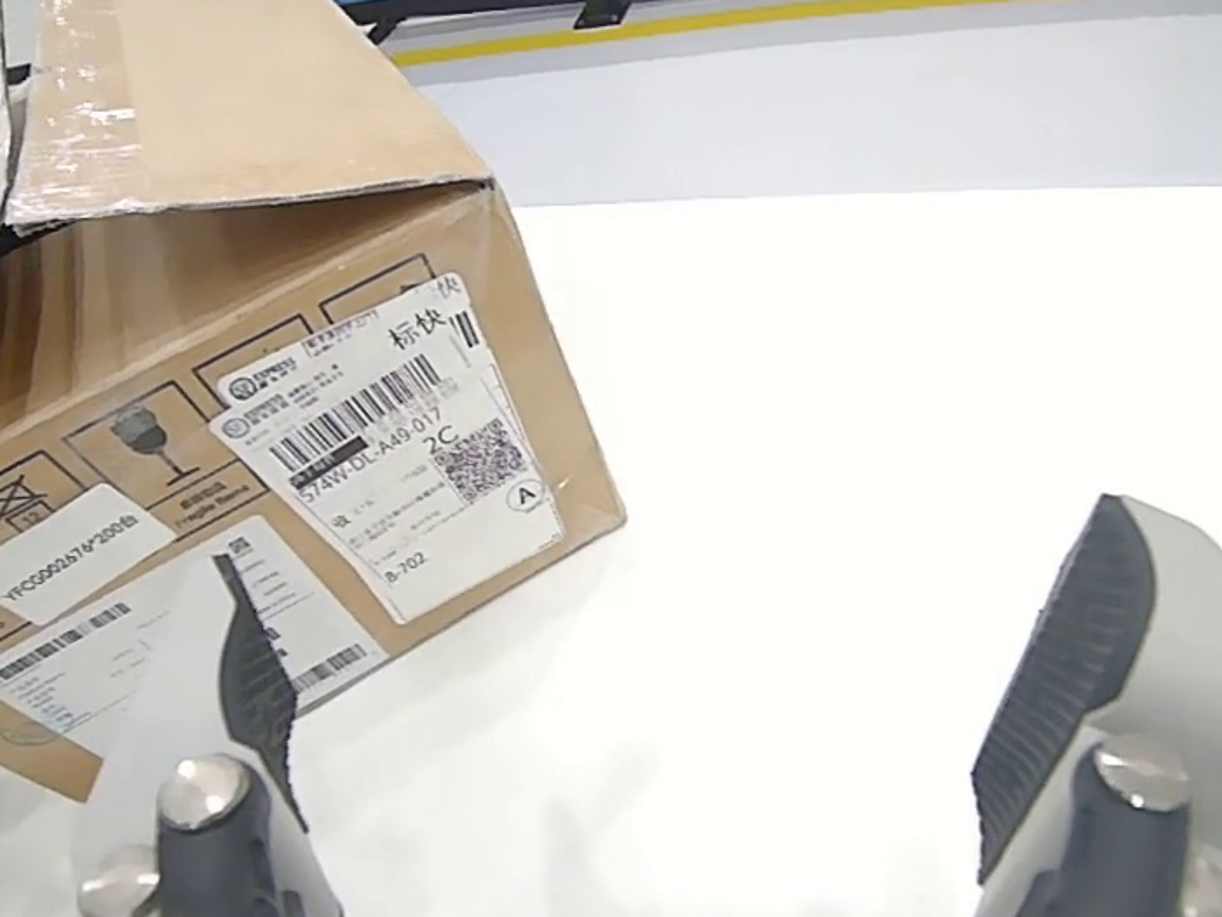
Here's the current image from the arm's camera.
Q: Is the white shipping label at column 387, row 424 less than 0.16 metres wide?
A: Yes.
Q: Relative to the white shipping label at column 387, row 424, how far left/right, up/down and forward/back is the cardboard box at column 255, row 316, using the camera's directions?
A: 0.020 metres left, then 0.027 metres up, then 0.043 metres back.
